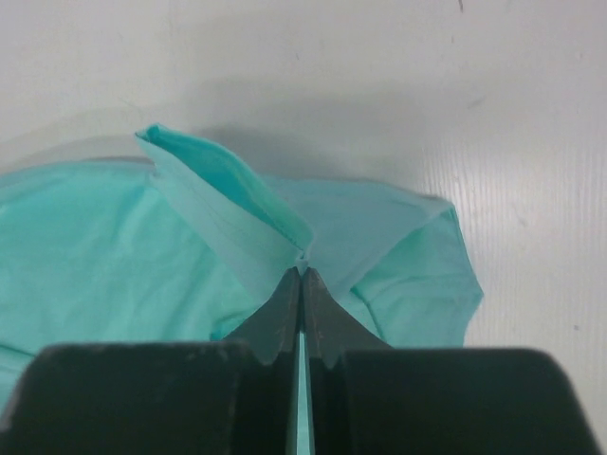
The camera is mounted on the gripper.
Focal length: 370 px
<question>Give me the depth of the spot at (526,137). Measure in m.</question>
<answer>0.251 meters.</answer>
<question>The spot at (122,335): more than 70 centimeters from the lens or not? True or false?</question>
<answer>False.</answer>
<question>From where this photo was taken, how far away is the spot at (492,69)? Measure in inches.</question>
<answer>9.8 inches.</answer>
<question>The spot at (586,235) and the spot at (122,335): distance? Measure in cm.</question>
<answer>37.0 centimeters.</answer>
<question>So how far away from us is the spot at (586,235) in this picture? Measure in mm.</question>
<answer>253 millimeters.</answer>
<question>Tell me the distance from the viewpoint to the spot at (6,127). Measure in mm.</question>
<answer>344 millimeters.</answer>
